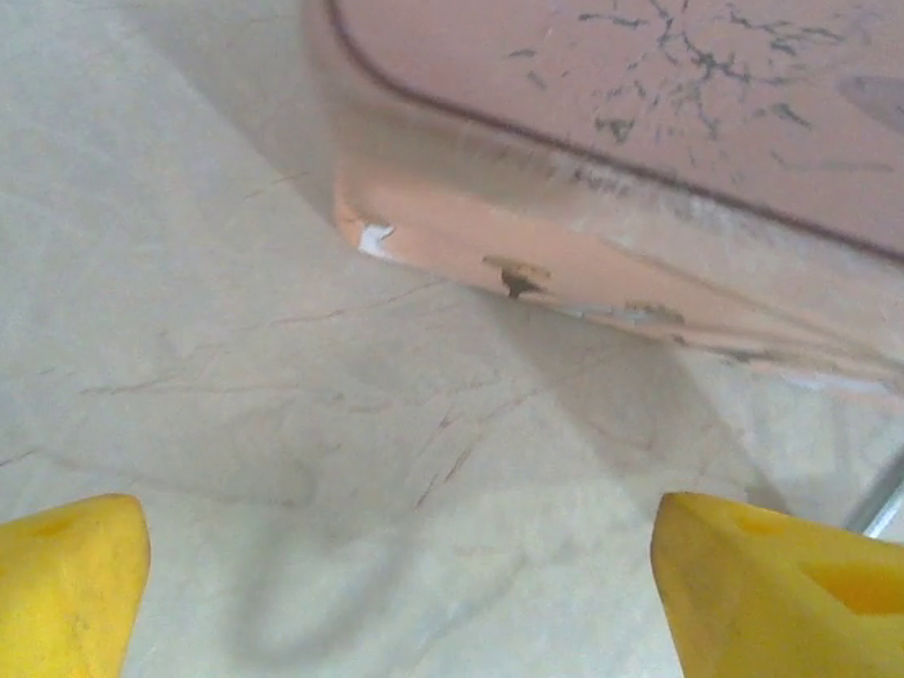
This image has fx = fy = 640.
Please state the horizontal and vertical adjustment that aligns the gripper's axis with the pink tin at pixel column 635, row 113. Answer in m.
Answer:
0.027 metres right, then 0.058 metres up.
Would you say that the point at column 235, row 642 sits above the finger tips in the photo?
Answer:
No.
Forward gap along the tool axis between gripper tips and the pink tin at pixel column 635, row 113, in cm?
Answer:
0.6 centimetres forward.
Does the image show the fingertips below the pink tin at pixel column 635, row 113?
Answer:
Yes.
